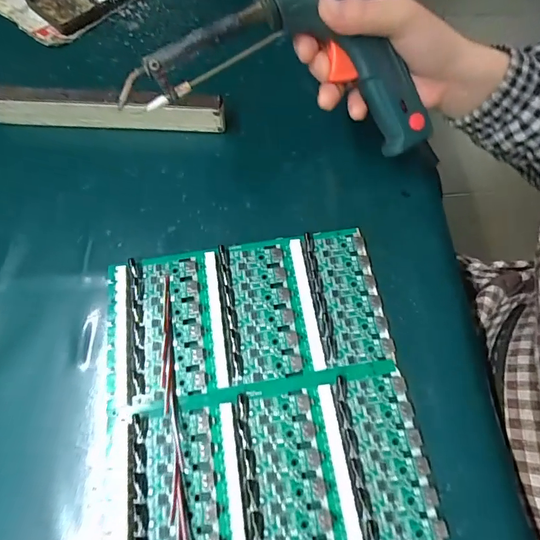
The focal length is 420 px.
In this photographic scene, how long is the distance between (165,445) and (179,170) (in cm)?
20.8

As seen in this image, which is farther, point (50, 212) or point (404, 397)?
point (50, 212)

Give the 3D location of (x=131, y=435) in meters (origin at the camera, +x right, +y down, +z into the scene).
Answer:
(-0.084, 0.101, 0.266)

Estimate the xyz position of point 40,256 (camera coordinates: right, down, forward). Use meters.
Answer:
(-0.170, -0.010, 0.322)

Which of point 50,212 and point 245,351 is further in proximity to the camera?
point 50,212

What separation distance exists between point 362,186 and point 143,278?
0.610 feet

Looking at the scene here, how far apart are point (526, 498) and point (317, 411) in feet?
0.512

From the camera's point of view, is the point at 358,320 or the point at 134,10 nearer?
the point at 358,320

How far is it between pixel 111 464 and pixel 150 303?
0.101 m

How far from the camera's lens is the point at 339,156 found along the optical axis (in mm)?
352

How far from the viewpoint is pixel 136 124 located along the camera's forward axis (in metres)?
0.354

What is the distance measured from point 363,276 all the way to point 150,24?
0.329 m

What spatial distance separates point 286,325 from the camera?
0.951ft

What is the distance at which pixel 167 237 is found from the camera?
12.66 inches

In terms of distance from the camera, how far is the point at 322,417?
265 millimetres

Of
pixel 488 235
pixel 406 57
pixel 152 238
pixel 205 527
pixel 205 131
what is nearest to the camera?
pixel 205 527

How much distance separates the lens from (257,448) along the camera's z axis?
10.22 inches

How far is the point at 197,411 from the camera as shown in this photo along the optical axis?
0.888 feet

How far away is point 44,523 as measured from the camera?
0.837ft

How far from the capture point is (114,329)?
29.1 cm

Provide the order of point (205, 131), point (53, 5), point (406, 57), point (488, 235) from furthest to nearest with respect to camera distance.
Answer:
1. point (488, 235)
2. point (53, 5)
3. point (205, 131)
4. point (406, 57)

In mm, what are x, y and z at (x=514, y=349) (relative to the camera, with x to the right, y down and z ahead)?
(194, 63, 321)

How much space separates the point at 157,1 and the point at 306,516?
47.1cm
